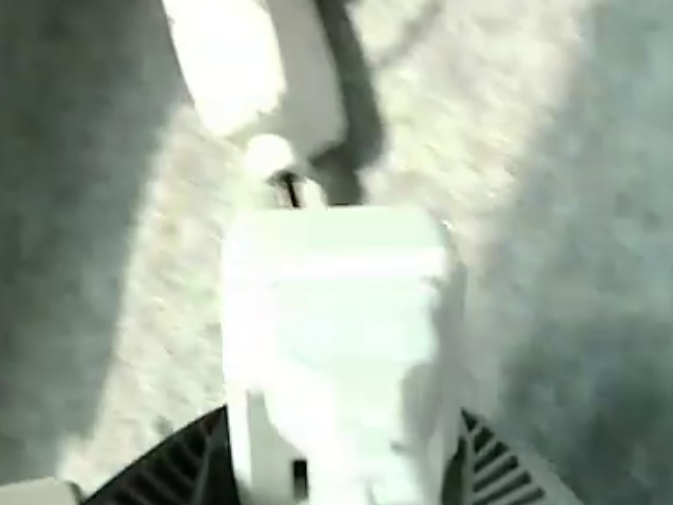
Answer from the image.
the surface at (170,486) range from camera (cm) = 10.2
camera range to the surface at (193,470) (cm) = 10.7
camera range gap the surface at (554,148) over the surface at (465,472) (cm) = 3.5
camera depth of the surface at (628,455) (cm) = 13.1
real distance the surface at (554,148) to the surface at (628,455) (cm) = 5.3
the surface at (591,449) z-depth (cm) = 13.4
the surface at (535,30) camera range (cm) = 14.1
